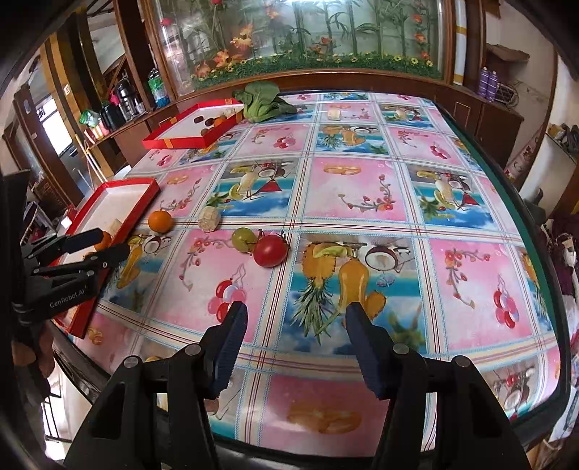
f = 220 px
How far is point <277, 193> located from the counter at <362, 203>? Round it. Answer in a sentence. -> The counter at <362, 203> lies at a distance from point <277, 193> of about 0.11 m.
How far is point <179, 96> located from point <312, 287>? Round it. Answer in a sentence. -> Point <312, 287> lies at a distance from point <179, 96> of about 1.65 m.
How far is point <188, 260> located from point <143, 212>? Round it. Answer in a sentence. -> Point <143, 212> lies at a distance from point <188, 260> of about 0.18 m.
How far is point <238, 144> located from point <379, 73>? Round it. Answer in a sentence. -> Point <379, 73> lies at a distance from point <238, 144> of about 1.10 m.
